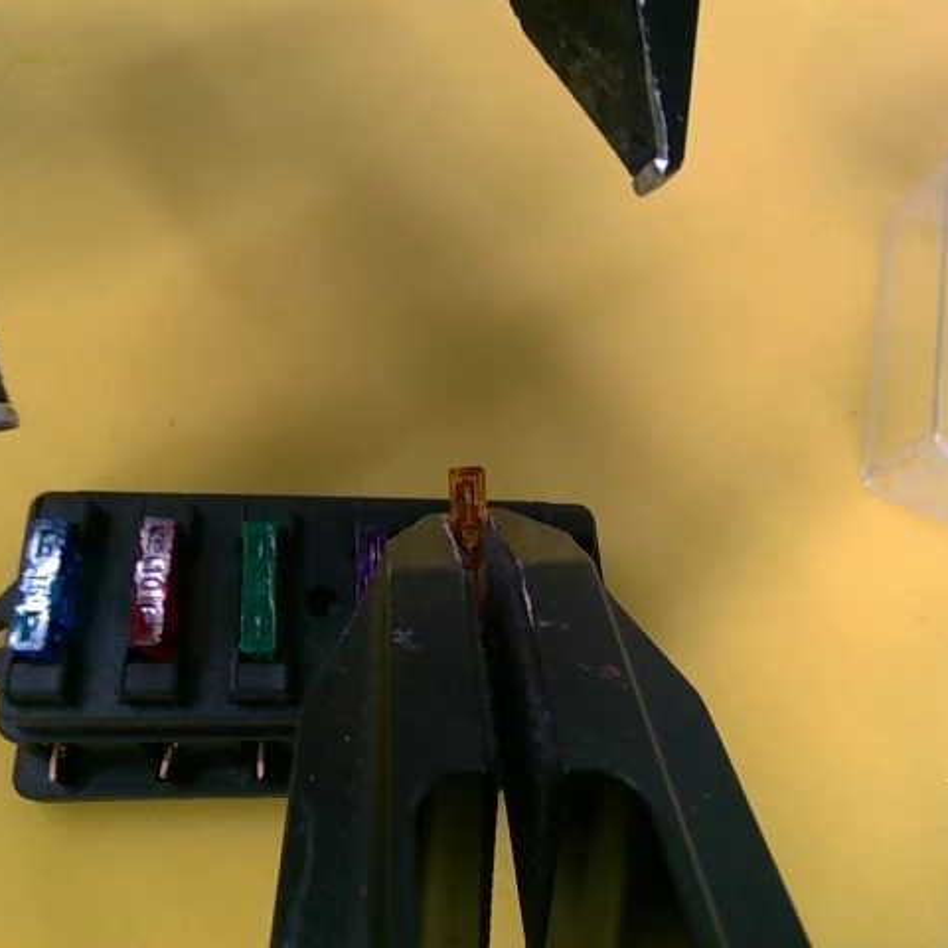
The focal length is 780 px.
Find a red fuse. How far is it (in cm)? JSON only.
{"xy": [151, 632], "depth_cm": 11.2}
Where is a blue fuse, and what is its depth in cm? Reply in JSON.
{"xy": [50, 563], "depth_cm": 11.2}
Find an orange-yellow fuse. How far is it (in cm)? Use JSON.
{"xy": [467, 482], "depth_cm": 11.2}
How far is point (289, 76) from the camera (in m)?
0.20
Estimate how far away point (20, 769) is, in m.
0.12
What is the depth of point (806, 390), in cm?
17.9
